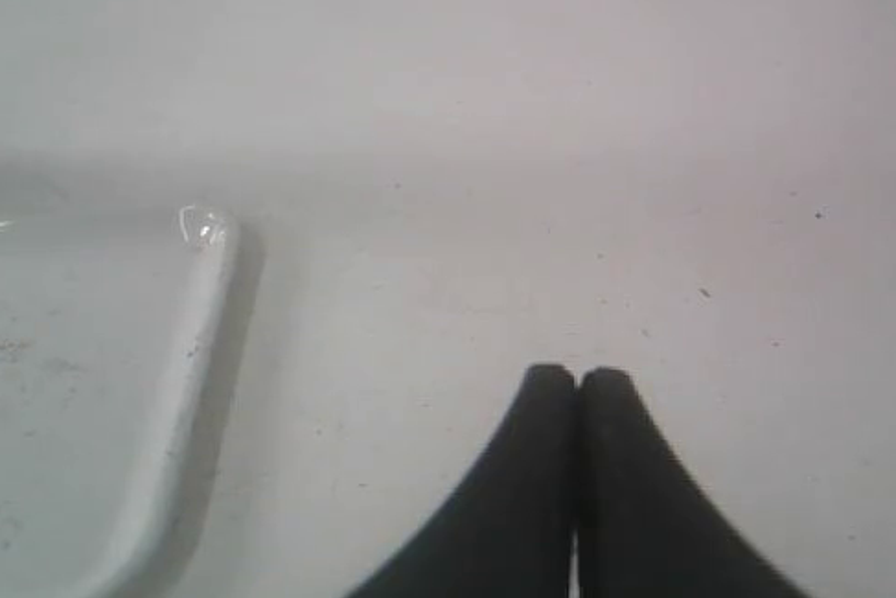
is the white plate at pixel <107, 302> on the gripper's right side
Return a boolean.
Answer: False
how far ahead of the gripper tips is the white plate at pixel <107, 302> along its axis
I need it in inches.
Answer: 8.9 in.
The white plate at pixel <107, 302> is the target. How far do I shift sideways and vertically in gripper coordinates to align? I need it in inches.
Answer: 7.2 in to the left, 3.7 in down.
